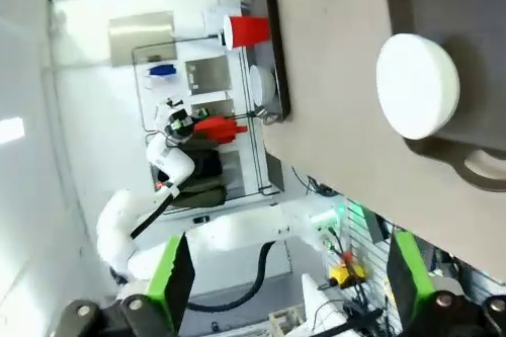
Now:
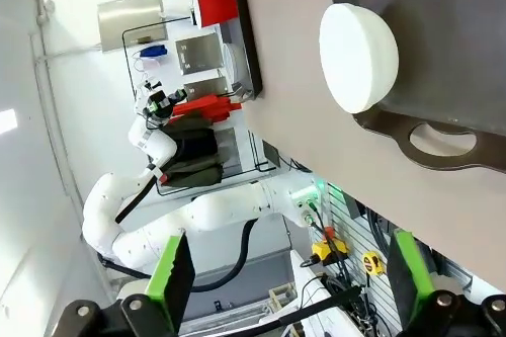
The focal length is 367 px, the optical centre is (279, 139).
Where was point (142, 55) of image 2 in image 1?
[151, 73]
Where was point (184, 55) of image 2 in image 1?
[193, 75]
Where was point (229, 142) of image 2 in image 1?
[233, 164]
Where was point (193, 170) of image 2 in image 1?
[198, 191]
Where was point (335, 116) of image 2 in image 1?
[377, 141]
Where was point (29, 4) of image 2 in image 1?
[41, 14]
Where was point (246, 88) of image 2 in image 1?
[270, 111]
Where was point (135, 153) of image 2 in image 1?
[140, 171]
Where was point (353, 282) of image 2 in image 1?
[369, 306]
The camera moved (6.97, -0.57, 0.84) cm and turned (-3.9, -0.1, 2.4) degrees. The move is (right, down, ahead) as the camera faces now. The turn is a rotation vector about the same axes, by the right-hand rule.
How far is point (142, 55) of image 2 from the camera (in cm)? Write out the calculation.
In image 1: (151, 73)
Lens distortion: too large to triangulate
Depth ≈ 409.9 cm
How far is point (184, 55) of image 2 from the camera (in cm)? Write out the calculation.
In image 1: (193, 75)
Lens distortion: small
Without the rotation = (193, 75) rotated by (3.9, 0.1, -2.4) degrees = (189, 53)
Shift in x = 189 - 184 = 5 px, too small to triangulate
Depth ≈ 426.1 cm
